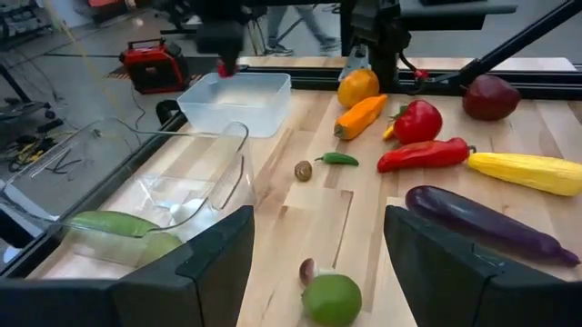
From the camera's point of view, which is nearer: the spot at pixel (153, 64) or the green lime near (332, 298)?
When the spot at pixel (153, 64) and the green lime near (332, 298) are compared by distance to the camera, the closer is the green lime near (332, 298).
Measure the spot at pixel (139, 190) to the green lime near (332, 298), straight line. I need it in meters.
The distance of the spot at pixel (139, 190) from the green lime near (332, 298) is about 0.346 meters.
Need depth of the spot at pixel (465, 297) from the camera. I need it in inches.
From where the picture was taken, the spot at pixel (465, 297) is about 2.5 inches away.
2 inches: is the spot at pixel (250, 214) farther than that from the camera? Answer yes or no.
Yes
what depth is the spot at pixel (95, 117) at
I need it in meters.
The distance between the lens and the spot at pixel (95, 117) is 2.544 meters.
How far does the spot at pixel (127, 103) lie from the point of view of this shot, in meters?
The distance from the camera to the spot at pixel (127, 103) is 2.678 meters.
